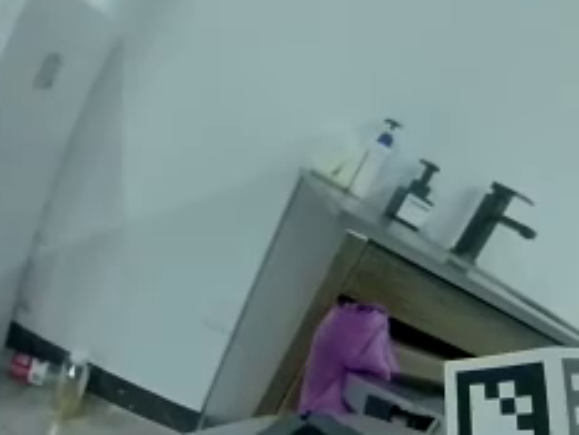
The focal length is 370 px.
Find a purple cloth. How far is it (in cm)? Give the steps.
Location: (356, 334)
Edges: (308, 355), (395, 363)
Apparent size = sqrt((395 - 308)**2 + (363 - 355)**2) = 87 px
Actual size ~ 7.6 cm
Distance = focal length * actual size / apparent size = 370 * 7.6 / 87 = 32.3 cm
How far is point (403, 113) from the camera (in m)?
0.75
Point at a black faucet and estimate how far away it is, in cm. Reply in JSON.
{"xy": [493, 210], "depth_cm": 75.7}
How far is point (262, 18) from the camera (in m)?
0.70
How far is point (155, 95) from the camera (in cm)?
72.1
